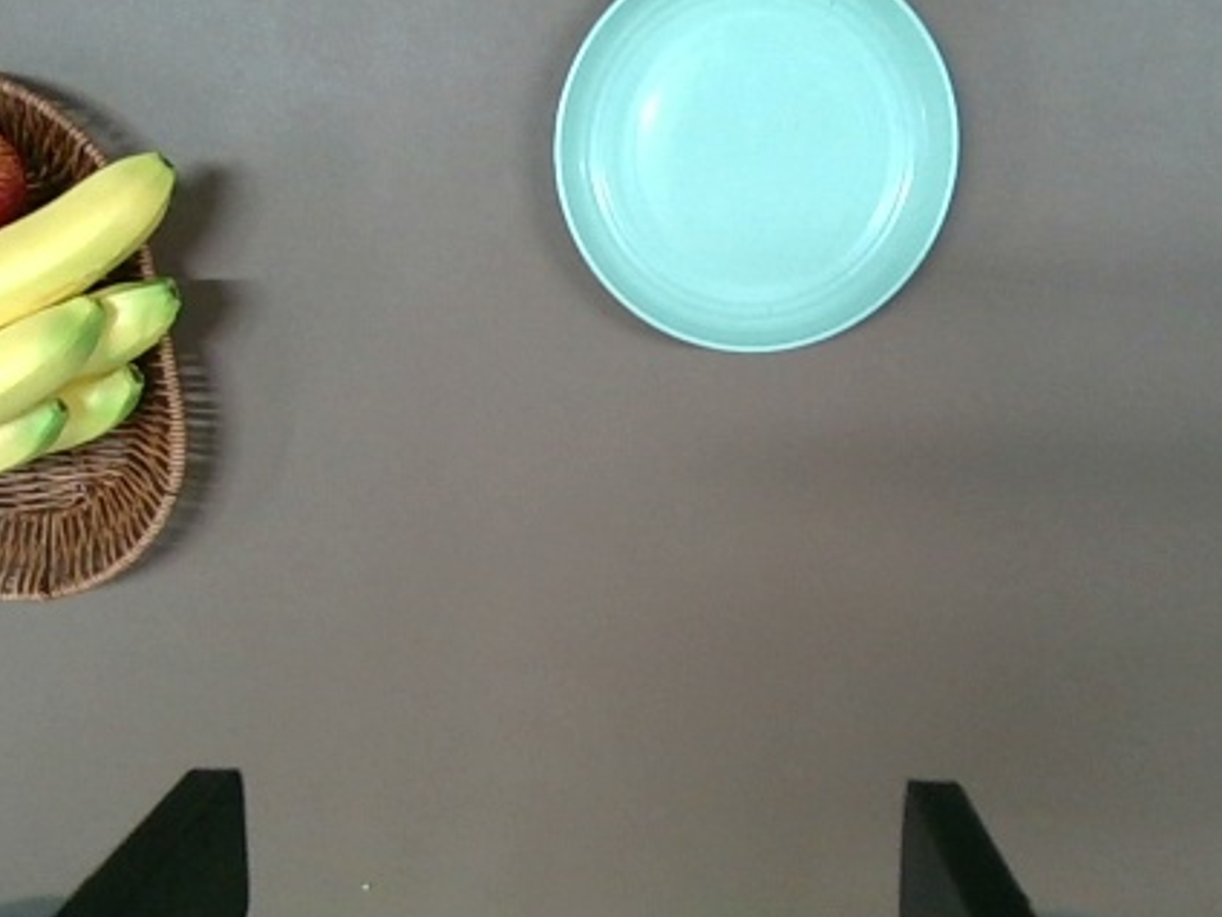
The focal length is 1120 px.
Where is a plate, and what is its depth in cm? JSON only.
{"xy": [756, 134], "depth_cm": 56.9}
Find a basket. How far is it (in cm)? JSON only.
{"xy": [38, 532], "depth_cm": 61.4}
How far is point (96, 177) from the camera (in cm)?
52.2
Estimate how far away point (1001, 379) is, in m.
0.605
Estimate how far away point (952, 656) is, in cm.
64.5
